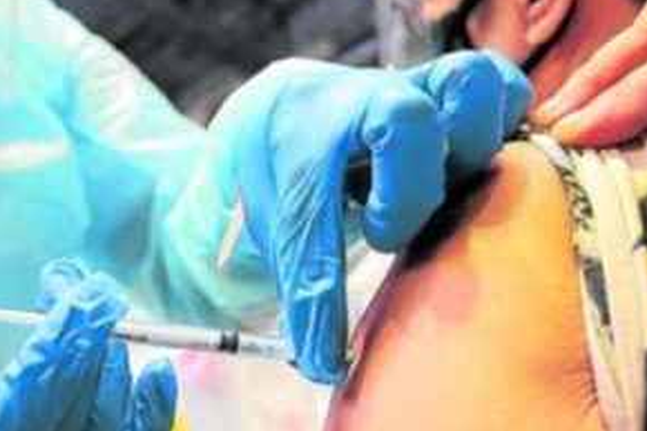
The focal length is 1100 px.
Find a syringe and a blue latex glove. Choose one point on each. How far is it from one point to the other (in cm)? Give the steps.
Syringe: at (146, 331), depth ≈ 38.6 cm
Blue latex glove: at (322, 152), depth ≈ 38.7 cm
Difference in the image plane ≈ 8.8 cm
Depth difference = 38.7 − 38.6 = 0.1 cm
Distance = √(difference in the image plane² + depth difference²) = √(8.8² + 0.1²) = 8.8 cm
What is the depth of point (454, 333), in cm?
32.9
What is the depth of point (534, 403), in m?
0.304
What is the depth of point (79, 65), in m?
0.686
